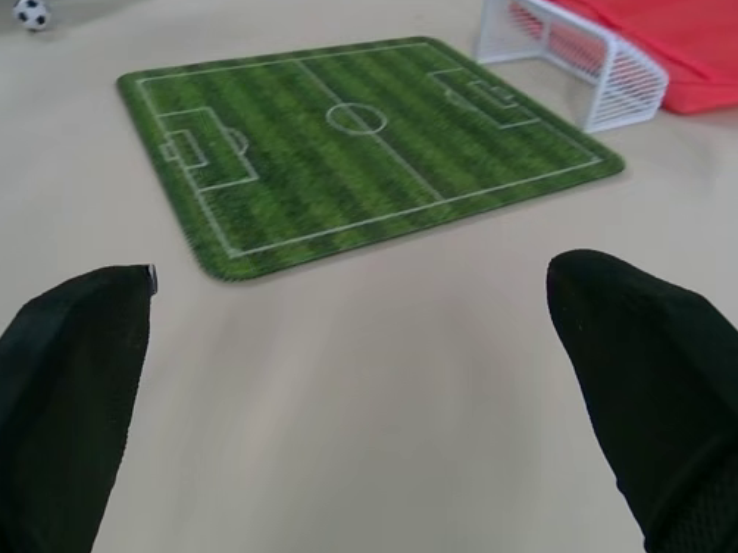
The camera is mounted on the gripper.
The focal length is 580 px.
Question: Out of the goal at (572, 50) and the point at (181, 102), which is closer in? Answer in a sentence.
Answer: The point at (181, 102) is the nearer one.

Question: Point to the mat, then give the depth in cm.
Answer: (362, 143), 31 cm

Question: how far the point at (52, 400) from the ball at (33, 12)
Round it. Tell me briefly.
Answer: Roughly 42 cm.

